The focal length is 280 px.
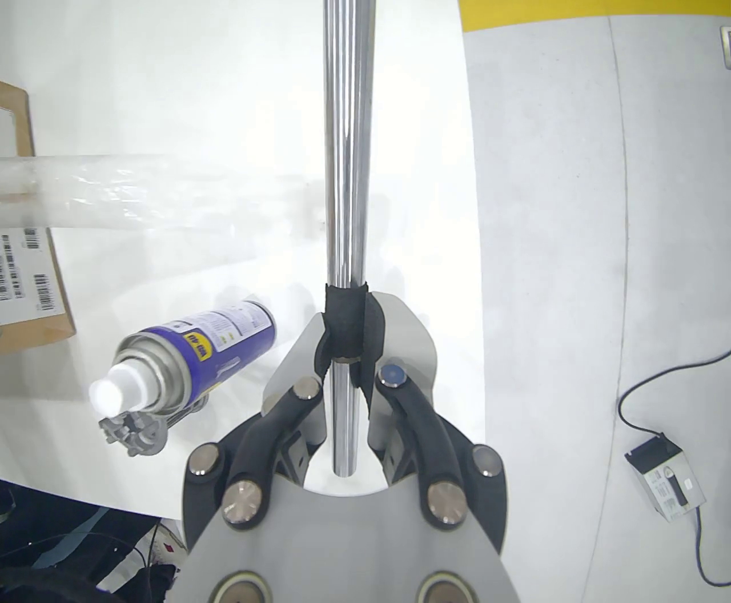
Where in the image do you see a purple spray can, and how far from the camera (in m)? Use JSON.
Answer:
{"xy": [197, 351], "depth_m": 0.138}

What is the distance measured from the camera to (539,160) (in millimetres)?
677

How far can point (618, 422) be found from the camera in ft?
2.313

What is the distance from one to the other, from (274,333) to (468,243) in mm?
153

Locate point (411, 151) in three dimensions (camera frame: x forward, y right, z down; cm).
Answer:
(17.2, 3.7, -9.8)

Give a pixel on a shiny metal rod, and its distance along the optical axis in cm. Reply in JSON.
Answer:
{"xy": [345, 170], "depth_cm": 9.1}

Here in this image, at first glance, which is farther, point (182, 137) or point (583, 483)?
point (583, 483)

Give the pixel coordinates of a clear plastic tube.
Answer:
(113,191)

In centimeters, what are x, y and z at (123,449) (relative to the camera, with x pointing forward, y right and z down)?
(28.3, -23.9, 14.9)

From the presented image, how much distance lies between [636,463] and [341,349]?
1.035 metres

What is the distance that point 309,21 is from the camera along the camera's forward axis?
167mm

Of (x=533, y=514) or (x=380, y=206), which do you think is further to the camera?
(x=533, y=514)

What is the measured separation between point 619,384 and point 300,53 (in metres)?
0.987

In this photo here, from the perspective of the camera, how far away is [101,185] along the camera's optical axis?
0.225m

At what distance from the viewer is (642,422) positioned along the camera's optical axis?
68.9cm

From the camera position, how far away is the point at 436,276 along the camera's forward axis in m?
0.184

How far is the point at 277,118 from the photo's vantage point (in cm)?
18.5

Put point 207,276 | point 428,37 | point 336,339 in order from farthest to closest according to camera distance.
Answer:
point 207,276 → point 428,37 → point 336,339

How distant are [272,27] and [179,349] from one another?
8.56 inches

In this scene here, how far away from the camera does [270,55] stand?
0.177m
